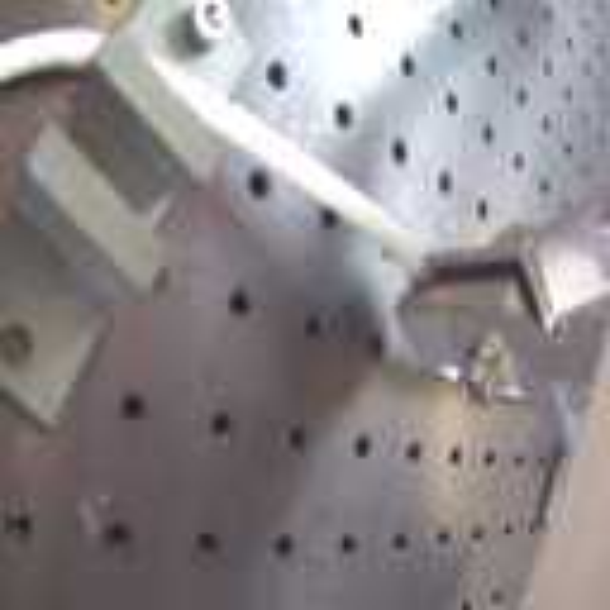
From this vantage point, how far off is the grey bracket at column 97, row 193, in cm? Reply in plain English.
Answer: In camera coordinates, the grey bracket at column 97, row 193 has a depth of 8.1 centimeters.
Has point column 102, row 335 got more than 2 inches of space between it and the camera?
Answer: yes
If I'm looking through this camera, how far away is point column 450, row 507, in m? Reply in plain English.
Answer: In this image, the depth of point column 450, row 507 is roughly 0.183 meters.
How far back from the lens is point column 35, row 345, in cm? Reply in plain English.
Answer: Seen from the camera, point column 35, row 345 lies at a depth of 9.7 centimeters.
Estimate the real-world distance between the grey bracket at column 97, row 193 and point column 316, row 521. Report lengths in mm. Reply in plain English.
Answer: The straight-line distance between the grey bracket at column 97, row 193 and point column 316, row 521 is 99 millimeters.
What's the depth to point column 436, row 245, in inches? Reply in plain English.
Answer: Point column 436, row 245 appears at a camera distance of 6.9 inches.
